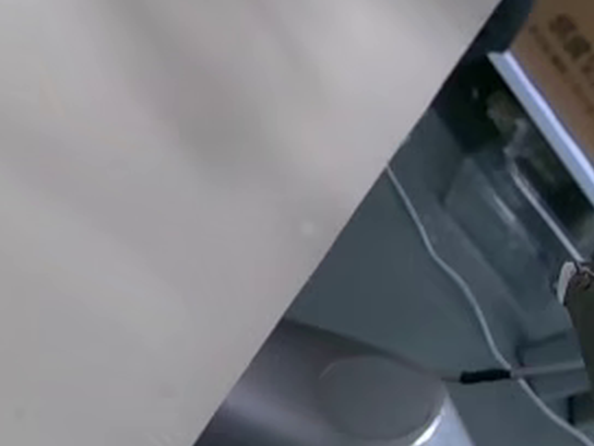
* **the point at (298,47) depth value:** 28.2 cm
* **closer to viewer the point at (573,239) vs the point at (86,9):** The point at (86,9)
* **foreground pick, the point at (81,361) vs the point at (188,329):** The point at (81,361)
